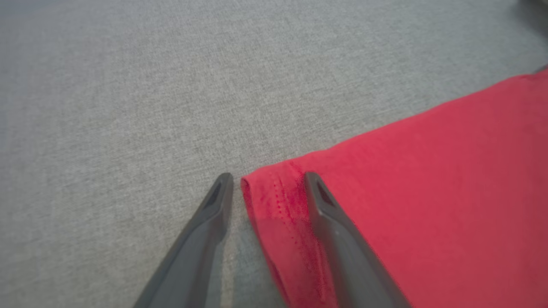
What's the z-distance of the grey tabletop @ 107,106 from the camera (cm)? Roughly 11 centimetres.
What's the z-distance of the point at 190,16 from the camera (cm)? Roughly 14 centimetres.
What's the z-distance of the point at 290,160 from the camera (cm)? Roughly 10 centimetres.
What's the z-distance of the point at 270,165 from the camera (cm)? Roughly 10 centimetres.
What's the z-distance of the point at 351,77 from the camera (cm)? Roughly 13 centimetres.
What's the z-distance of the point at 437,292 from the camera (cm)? Roughly 8 centimetres.
